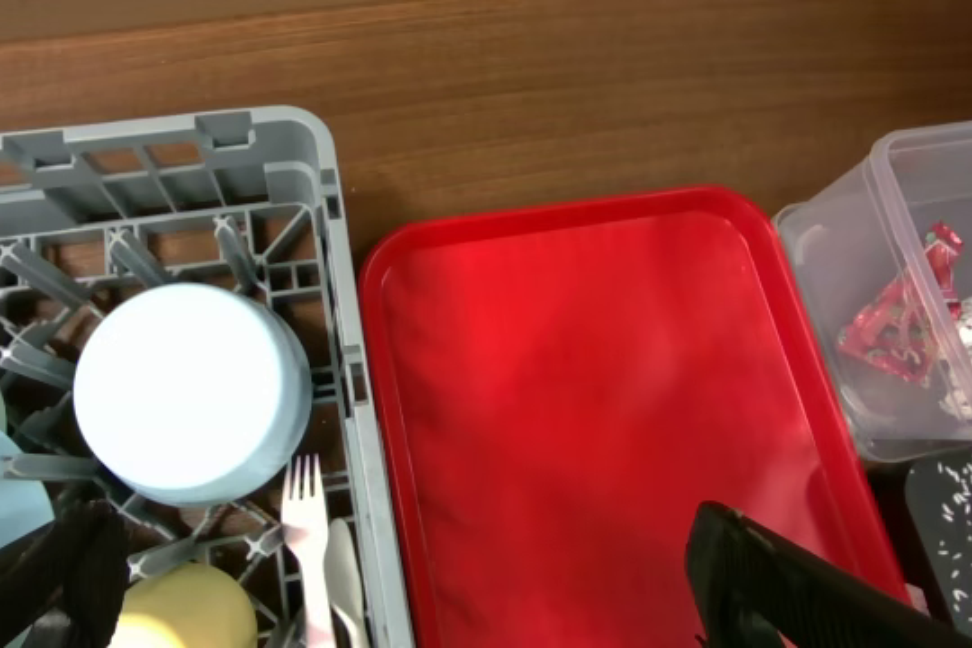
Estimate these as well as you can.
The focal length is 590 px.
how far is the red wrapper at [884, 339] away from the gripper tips 42 centimetres from the fingertips.
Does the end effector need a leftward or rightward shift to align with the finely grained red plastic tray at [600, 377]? I'd say right.
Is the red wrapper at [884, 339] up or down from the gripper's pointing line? To aim directly at the red wrapper at [884, 339], the end effector must shift, in its own frame, down.
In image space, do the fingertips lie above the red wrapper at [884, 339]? No.
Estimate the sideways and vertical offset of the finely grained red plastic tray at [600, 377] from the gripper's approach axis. It's 13 centimetres to the right and 13 centimetres down in the gripper's frame.
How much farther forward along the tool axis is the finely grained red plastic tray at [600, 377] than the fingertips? Around 26 centimetres to go.
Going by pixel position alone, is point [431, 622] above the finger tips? No.
